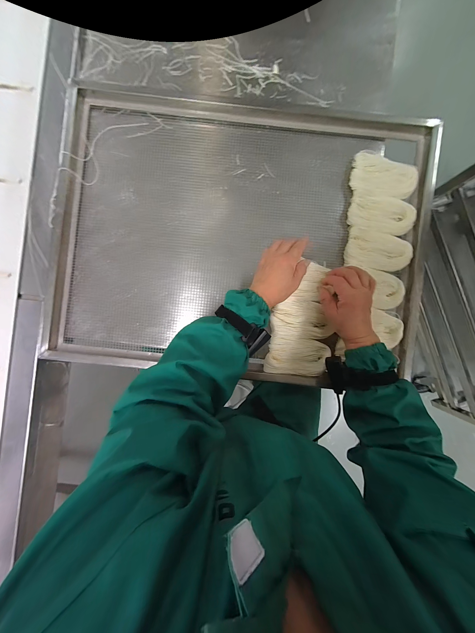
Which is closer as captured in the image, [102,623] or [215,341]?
[102,623]

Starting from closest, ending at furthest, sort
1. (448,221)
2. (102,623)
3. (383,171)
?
1. (102,623)
2. (383,171)
3. (448,221)

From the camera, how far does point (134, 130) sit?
0.475 meters

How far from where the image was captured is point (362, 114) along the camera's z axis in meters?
0.467

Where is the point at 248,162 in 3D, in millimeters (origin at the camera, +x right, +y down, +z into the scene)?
(24, -345, 472)

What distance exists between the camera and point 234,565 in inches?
5.36

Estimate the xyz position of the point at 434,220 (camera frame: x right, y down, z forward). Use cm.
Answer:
(68.4, -33.2, 73.3)

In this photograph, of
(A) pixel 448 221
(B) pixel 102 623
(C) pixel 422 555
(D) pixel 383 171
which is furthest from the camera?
(A) pixel 448 221

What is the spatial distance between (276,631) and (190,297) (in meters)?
0.451

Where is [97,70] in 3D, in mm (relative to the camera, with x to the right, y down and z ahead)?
(-314, -550, 472)

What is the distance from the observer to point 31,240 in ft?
1.490

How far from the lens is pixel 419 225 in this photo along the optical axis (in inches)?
17.88

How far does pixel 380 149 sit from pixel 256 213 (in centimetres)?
31.8

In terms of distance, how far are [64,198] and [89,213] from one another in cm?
5.4

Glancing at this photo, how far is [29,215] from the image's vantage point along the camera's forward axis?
0.455 metres

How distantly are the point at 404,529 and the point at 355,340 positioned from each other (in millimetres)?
243

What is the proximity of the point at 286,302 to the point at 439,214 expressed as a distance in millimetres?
698

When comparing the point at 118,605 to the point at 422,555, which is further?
the point at 422,555

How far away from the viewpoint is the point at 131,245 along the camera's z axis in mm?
479

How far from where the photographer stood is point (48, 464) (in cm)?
51.3

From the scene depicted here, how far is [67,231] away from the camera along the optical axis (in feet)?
1.533

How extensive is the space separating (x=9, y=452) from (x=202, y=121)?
0.853 metres
